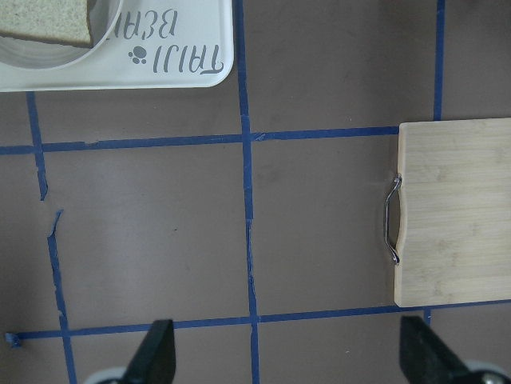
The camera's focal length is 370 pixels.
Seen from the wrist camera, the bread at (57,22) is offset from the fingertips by 21.2 centimeters to the left.
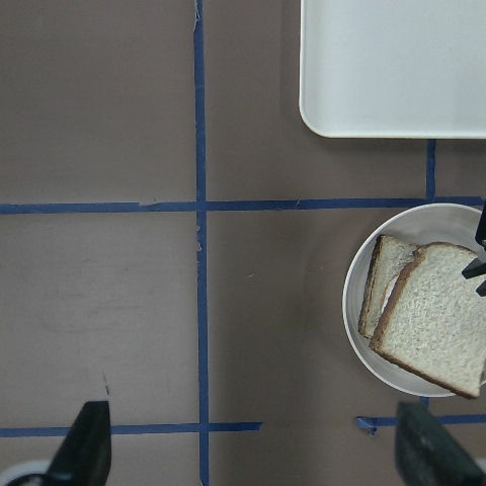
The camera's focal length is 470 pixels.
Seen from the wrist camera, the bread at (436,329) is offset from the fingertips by 20.5 centimeters to the right.
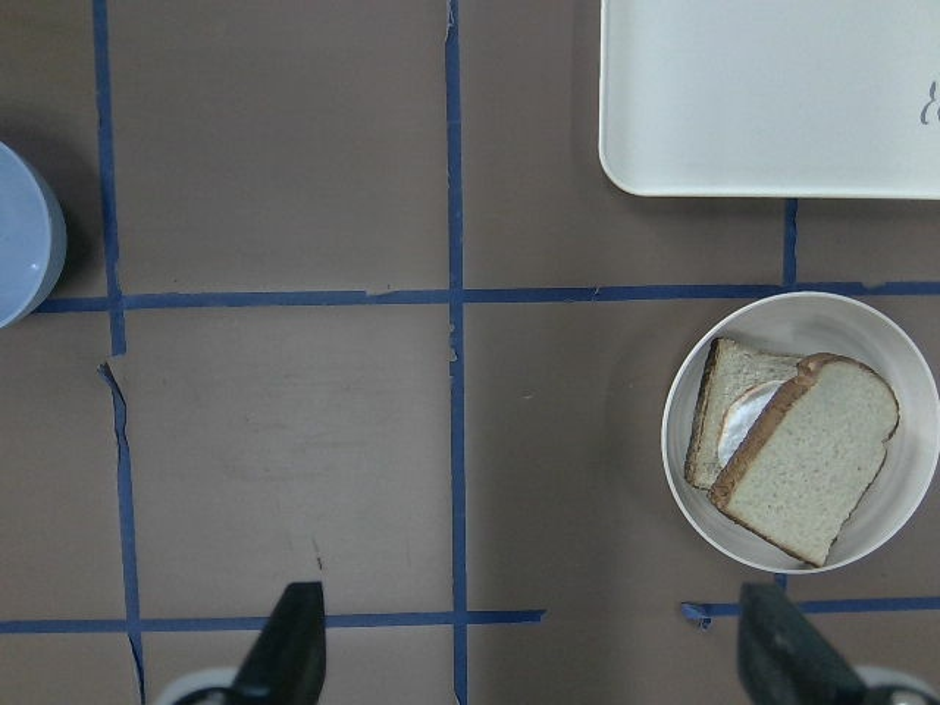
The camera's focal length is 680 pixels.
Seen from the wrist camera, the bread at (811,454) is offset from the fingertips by 21.1 centimeters to the right.
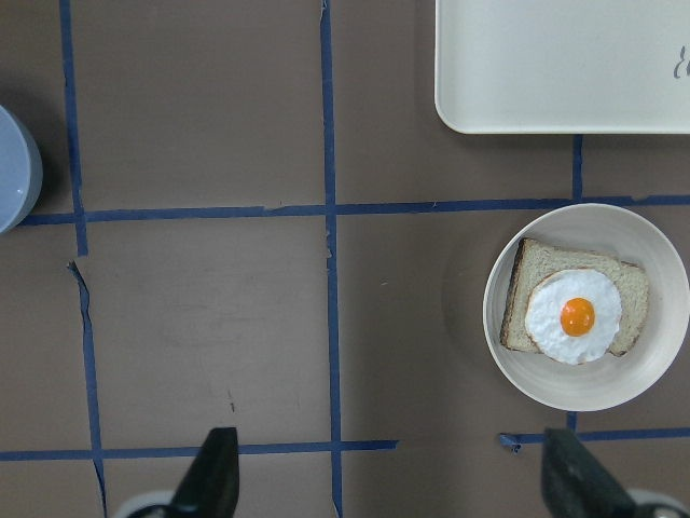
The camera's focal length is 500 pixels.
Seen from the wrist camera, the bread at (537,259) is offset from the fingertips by 16.3 centimeters to the right.
